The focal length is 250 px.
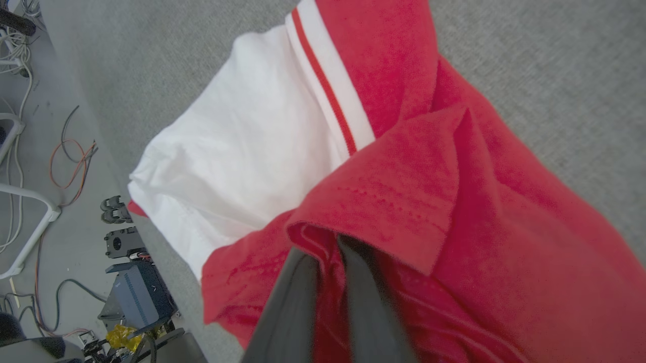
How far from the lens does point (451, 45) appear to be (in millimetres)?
98

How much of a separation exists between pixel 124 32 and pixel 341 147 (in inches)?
8.00

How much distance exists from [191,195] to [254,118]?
1.99 inches

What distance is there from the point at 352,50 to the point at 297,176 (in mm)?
57

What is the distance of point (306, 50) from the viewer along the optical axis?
10.3 cm

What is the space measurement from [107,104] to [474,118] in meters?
0.259

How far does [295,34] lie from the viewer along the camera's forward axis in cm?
10.3

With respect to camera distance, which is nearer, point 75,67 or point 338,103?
point 338,103

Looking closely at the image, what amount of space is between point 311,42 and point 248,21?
0.188 feet

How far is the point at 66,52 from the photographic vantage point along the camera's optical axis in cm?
23.3

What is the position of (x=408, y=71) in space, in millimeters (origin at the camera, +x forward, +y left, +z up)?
(96, -34, 43)

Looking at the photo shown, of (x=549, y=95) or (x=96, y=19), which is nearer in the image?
(x=549, y=95)

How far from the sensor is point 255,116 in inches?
4.34

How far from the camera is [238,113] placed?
113 mm

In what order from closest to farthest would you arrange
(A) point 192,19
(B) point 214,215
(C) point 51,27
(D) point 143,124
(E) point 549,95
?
(E) point 549,95
(B) point 214,215
(A) point 192,19
(D) point 143,124
(C) point 51,27

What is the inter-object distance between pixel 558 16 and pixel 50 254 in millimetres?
1363

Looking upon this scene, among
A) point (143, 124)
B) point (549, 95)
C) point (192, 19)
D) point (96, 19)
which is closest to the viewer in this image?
point (549, 95)

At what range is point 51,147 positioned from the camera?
87.2 centimetres

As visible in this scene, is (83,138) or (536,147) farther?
(83,138)

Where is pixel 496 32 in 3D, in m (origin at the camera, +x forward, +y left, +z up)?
(0.092, -0.067, 0.057)

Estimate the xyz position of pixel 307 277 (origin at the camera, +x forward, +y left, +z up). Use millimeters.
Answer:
(69, 4, -27)

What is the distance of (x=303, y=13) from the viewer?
0.334ft

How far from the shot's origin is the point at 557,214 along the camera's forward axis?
83 mm
